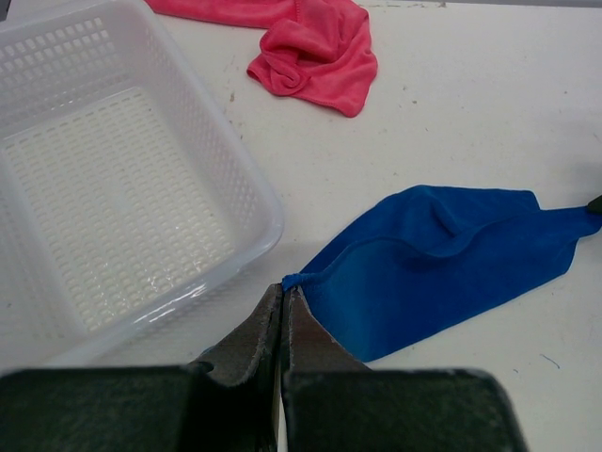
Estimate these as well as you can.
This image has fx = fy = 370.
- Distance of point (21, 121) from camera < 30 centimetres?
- no
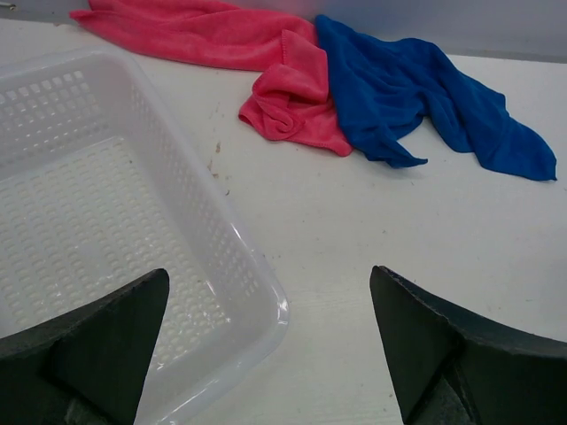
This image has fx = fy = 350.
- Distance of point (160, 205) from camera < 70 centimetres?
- yes
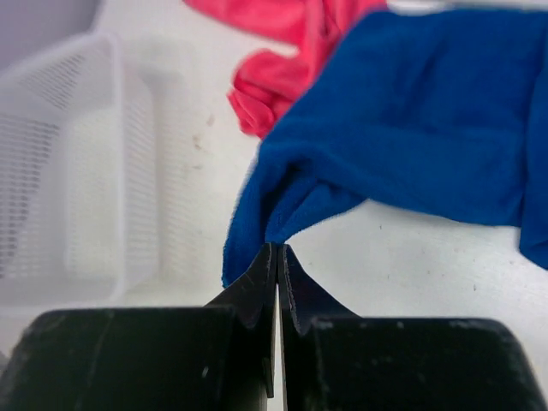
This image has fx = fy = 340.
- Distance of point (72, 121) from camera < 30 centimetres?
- no
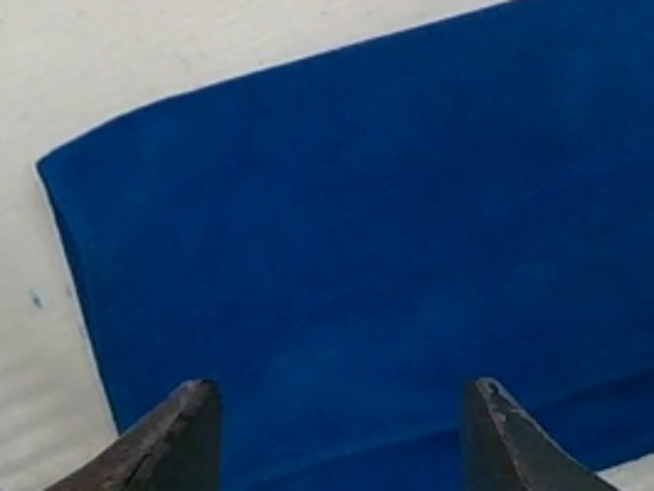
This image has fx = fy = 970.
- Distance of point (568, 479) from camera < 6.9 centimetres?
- no
